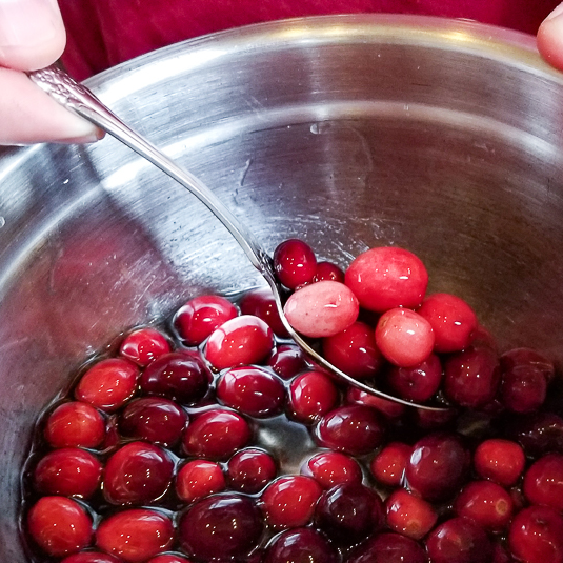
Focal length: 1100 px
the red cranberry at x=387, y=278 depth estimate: 12 in
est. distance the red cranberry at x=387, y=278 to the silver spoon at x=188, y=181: 2 in
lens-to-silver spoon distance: 11 in
